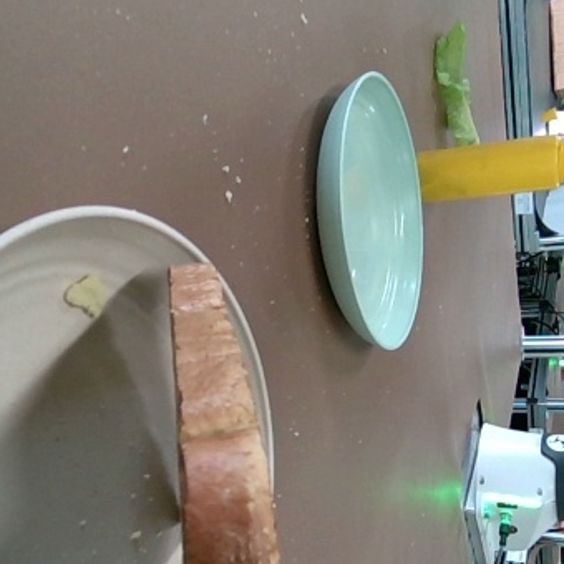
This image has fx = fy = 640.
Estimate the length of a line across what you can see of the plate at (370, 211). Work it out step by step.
Real span ≈ 18.4 cm
Opposite edges: (369, 73), (369, 340)
Span in the image = 340 - 73 = 267 px
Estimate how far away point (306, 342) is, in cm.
40.4
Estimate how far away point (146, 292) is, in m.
0.241
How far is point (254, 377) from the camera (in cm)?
29.1
